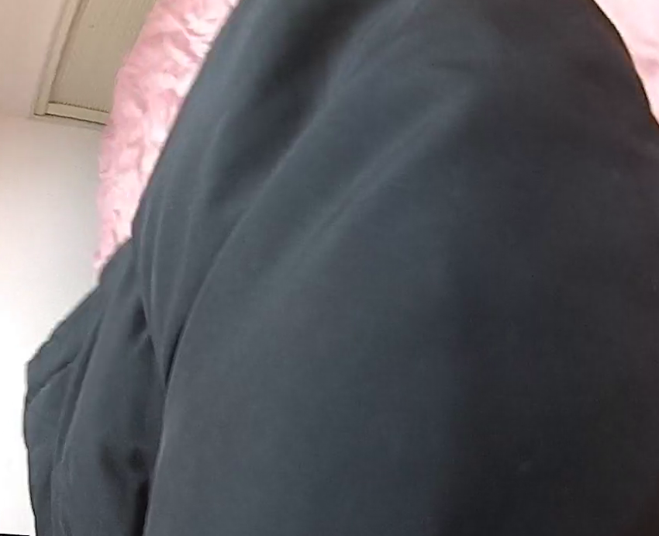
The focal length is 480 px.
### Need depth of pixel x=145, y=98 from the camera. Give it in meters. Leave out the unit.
0.865

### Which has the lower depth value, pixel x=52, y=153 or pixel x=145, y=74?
pixel x=145, y=74

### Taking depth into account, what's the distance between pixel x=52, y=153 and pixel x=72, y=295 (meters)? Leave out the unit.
0.504

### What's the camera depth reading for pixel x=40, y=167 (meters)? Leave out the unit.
1.249

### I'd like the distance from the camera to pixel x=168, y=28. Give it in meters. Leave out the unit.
0.859

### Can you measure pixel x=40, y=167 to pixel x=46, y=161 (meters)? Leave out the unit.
0.029

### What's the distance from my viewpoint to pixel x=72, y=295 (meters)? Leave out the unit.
1.144

